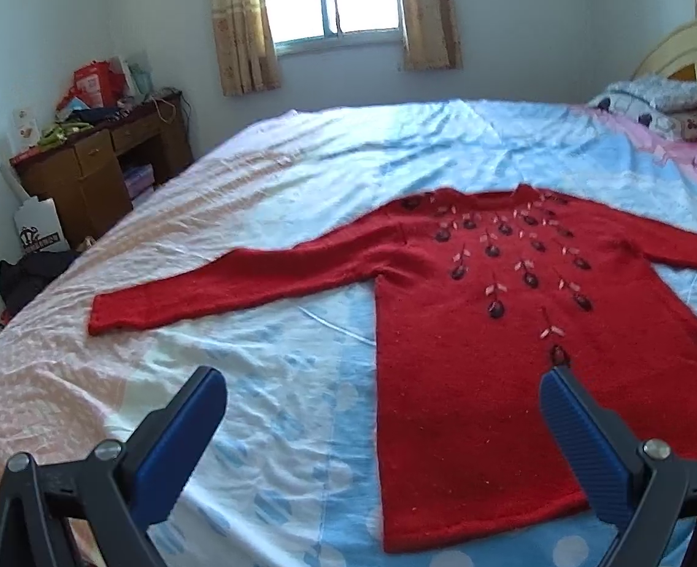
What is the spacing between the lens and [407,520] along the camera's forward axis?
21.8 centimetres

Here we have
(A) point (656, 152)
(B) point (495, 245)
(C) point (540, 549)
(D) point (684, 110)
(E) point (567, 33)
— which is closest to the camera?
(C) point (540, 549)

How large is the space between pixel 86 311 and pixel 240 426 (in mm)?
320

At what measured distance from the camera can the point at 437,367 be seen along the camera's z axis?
310 millimetres

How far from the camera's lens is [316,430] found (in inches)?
11.41

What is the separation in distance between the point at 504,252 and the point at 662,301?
21.1cm

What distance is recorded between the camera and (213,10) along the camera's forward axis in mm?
1789

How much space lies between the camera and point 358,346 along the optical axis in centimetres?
35.5

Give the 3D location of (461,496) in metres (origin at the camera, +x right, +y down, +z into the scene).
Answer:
(0.076, 0.150, 0.224)

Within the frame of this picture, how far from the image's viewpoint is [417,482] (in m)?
0.238

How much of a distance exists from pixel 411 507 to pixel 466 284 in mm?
247

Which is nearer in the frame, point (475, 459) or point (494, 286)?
point (475, 459)

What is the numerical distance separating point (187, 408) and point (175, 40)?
2788 millimetres

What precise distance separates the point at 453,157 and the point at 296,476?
0.723 metres

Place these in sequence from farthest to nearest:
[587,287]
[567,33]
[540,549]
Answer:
[567,33]
[587,287]
[540,549]

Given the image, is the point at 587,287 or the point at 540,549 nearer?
the point at 540,549

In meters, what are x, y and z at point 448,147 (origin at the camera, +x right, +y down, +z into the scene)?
(0.238, -0.325, 0.836)

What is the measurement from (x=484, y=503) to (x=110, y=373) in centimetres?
37.3

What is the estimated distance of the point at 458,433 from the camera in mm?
259

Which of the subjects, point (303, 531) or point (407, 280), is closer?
point (303, 531)

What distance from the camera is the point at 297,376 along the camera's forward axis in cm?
33.5

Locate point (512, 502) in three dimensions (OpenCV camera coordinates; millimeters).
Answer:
(110, 156, 212)

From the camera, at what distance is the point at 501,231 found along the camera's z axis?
48.5cm
